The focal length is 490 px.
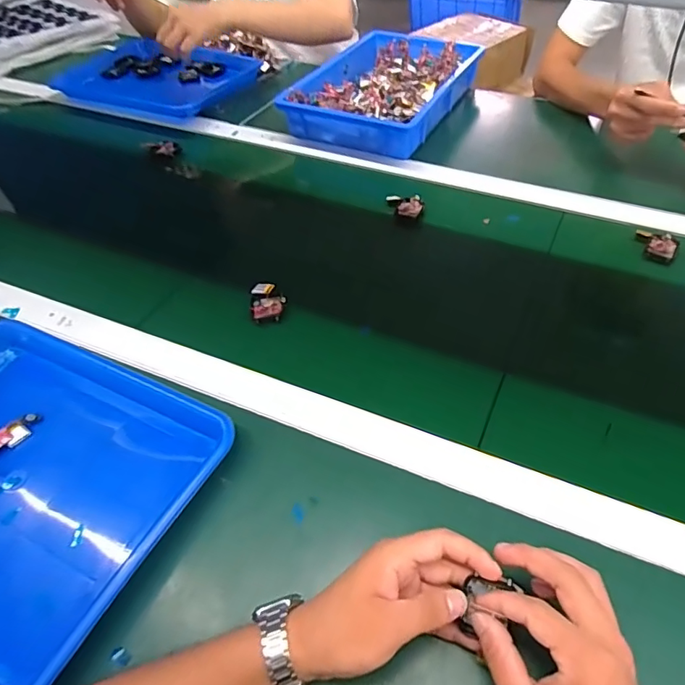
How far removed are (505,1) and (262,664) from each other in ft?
8.801

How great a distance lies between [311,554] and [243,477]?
9.0cm

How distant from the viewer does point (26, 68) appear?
3.601ft

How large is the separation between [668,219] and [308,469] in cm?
55.8

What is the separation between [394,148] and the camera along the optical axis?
729 mm

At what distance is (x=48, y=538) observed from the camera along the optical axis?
0.449 meters

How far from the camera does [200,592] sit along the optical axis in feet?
1.347

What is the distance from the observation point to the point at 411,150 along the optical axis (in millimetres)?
732

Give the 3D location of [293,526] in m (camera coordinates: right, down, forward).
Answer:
(-0.034, 0.154, 0.431)

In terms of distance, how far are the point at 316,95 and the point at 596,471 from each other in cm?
72.0

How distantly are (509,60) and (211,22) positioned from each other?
5.503 feet

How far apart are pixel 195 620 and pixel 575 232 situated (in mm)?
582

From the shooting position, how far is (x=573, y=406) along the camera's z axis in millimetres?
451

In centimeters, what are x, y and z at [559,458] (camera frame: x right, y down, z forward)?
(21.2, 11.0, 44.6)

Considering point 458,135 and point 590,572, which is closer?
point 590,572

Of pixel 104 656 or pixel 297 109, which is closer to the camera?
pixel 104 656

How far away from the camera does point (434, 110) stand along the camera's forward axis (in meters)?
0.760

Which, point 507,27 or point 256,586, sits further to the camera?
point 507,27

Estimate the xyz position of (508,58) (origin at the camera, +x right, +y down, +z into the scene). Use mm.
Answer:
(740, -1239, 2007)

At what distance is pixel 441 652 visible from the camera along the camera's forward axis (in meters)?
0.350

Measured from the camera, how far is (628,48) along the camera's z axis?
0.777 m

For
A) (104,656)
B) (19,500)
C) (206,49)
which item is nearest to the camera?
(104,656)

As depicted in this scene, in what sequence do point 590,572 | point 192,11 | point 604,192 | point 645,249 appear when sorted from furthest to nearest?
point 192,11 > point 604,192 > point 645,249 > point 590,572
